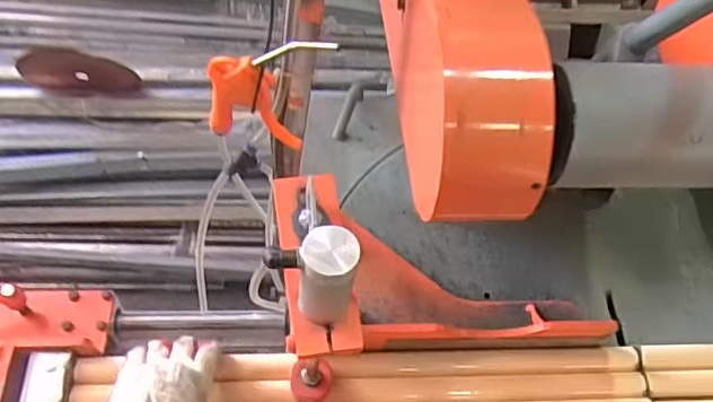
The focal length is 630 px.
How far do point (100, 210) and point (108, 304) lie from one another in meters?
0.82

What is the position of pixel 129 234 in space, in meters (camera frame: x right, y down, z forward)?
(-0.517, 0.076, 1.440)

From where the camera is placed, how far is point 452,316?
27.62 inches

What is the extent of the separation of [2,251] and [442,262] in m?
1.10

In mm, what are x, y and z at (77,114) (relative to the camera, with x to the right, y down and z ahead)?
(-631, -195, 1430)

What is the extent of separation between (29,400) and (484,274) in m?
0.49

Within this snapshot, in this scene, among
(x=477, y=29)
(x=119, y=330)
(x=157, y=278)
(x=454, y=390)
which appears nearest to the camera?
(x=477, y=29)

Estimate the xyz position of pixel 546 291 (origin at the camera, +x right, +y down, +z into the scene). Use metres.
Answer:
(0.224, 0.107, 0.747)

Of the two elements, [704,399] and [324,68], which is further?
[324,68]

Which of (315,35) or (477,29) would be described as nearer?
(477,29)

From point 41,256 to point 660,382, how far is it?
4.154ft

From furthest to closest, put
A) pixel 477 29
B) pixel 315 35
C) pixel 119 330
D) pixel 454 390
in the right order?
pixel 315 35, pixel 119 330, pixel 454 390, pixel 477 29

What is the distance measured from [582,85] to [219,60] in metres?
0.28

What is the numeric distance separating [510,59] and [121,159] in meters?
1.25

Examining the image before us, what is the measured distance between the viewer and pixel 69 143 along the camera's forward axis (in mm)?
1438

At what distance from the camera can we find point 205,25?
5.365ft

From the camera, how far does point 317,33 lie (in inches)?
62.73

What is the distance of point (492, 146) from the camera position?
35.8 cm

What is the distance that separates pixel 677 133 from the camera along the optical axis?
39.4 centimetres

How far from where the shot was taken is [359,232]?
2.471ft

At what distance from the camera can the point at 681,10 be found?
1.435ft

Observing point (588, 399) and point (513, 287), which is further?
point (513, 287)

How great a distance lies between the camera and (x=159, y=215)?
4.759ft
